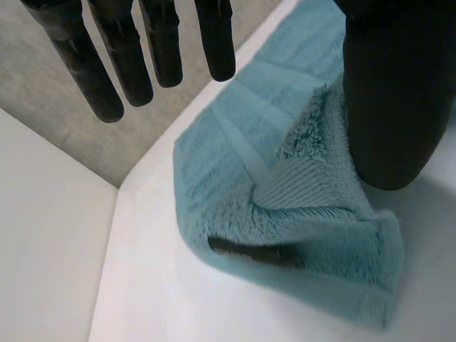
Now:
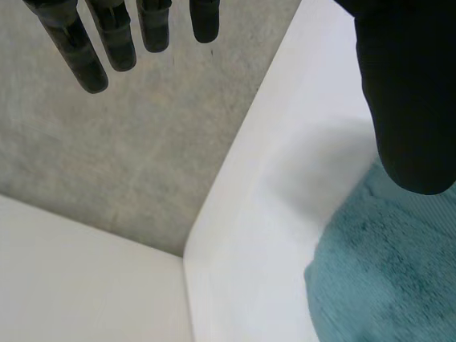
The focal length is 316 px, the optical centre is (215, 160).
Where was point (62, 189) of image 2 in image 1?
[24, 95]
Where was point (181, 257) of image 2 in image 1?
[117, 188]
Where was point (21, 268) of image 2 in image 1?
out of view
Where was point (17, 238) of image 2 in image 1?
out of view
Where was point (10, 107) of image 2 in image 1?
out of view
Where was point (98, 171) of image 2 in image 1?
[63, 90]
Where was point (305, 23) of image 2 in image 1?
[280, 17]
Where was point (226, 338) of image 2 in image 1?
[132, 243]
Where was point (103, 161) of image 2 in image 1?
[70, 82]
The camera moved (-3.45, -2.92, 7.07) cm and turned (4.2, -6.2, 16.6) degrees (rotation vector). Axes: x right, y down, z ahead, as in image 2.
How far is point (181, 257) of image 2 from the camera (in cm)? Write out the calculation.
Match in image 1: (117, 188)
Lens distortion: small
Corrected for the turn = (117, 188) rotated by (-4.2, 6.2, -16.6) degrees = (167, 232)
Disparity in y = 232 - 257 = -25 px
Pixels from centre = 232 - 160 = 72 px
Depth = (focal length * move down - pixels from centre * move ahead) / disparity = (316 * (-2.92) - 72 * 7.07) / (-25) = (-922.72 - 509.04) / (-25) = -1431.76 / (-25) = 57.3 cm
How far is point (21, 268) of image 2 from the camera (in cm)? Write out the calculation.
Match in image 1: out of view, so can't triangulate
Depth by eye: about 37.8 cm
